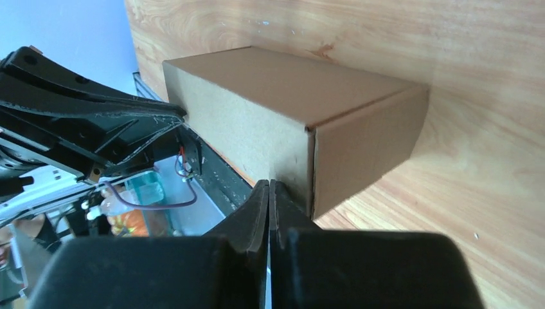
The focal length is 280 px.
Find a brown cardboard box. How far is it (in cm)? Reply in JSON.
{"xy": [313, 122], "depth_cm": 11.1}
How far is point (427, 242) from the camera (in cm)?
3.4
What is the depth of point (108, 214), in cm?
85.6
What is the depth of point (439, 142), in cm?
16.1
